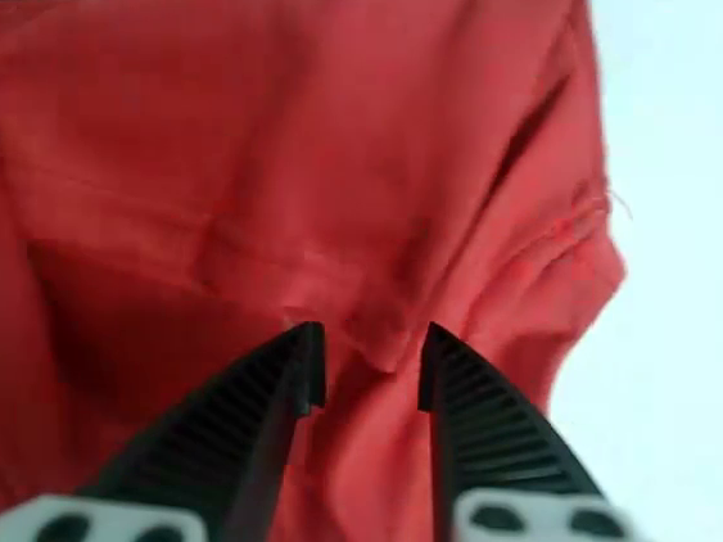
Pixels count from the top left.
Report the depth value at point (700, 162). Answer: about 0.149 m
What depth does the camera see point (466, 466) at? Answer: about 0.090 m
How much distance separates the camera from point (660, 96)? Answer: about 0.145 m
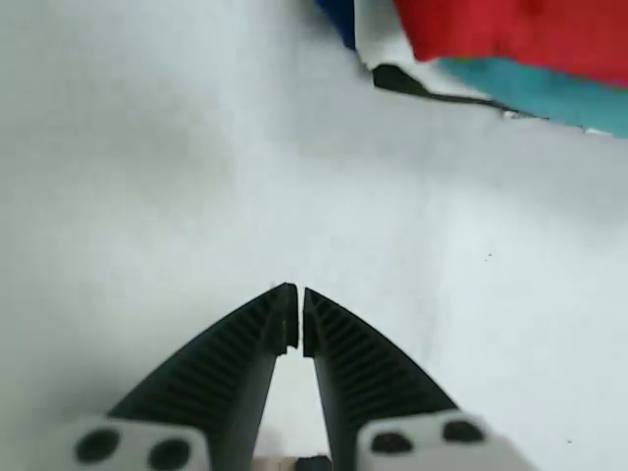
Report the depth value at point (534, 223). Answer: about 0.184 m
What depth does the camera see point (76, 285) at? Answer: about 0.202 m
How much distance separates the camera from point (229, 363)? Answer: about 0.098 m
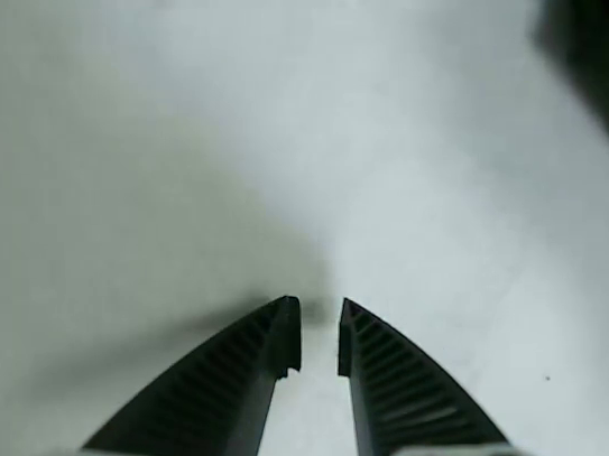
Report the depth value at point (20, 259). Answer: about 0.110 m
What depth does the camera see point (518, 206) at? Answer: about 0.144 m
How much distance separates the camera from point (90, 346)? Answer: about 0.116 m
